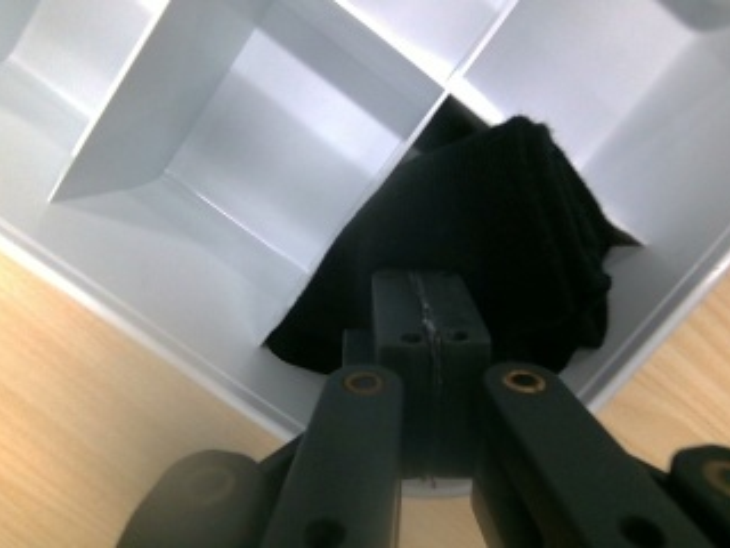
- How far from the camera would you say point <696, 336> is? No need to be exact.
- ~7 inches
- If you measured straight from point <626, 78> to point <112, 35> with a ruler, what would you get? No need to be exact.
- ~7 inches
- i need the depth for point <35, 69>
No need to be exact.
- ~6 inches
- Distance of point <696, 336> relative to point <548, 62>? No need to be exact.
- ~4 inches
